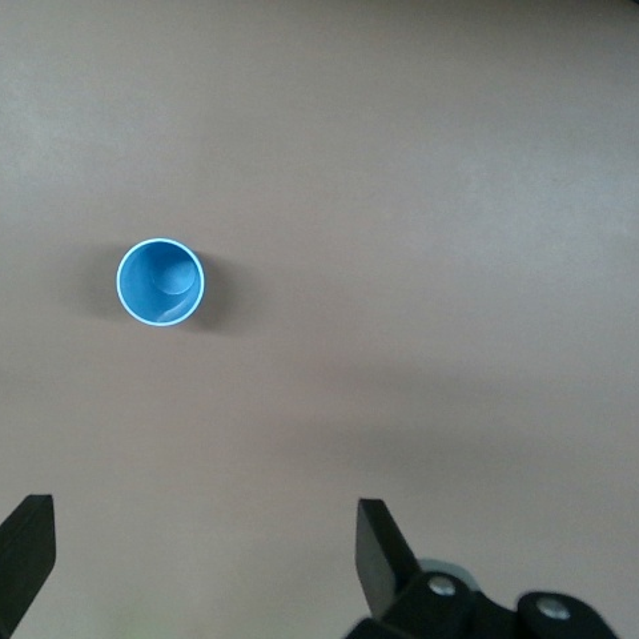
Along the direction of approach, how far does the cup @ x=160, y=282 lie ahead of the tips?

Roughly 40.9 cm

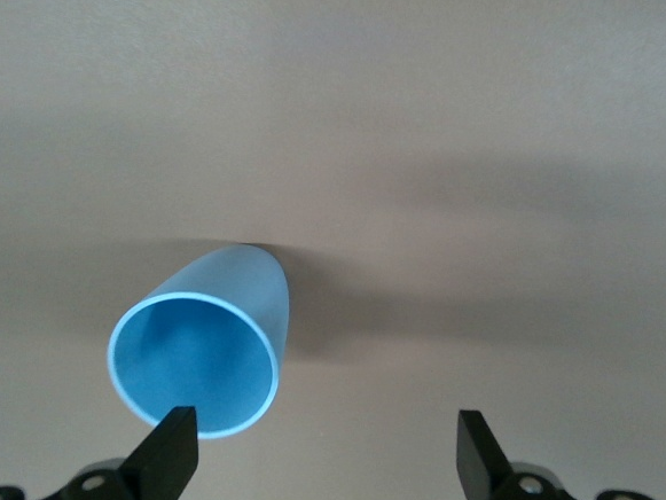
Along the direction of approach, how far does the cup @ x=210, y=337 lie ahead of the tips?

Roughly 11.7 cm

